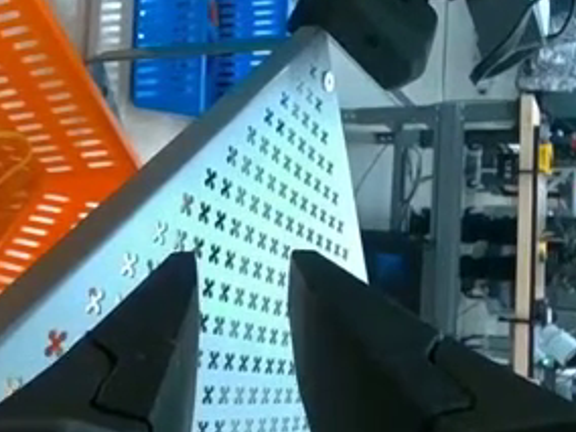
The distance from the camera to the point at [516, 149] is 297 centimetres.
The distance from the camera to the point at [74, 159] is 31 centimetres.
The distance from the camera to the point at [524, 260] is 270 centimetres.
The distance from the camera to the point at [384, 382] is 7 centimetres.
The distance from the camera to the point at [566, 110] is 477 centimetres.
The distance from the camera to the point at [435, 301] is 274 centimetres.
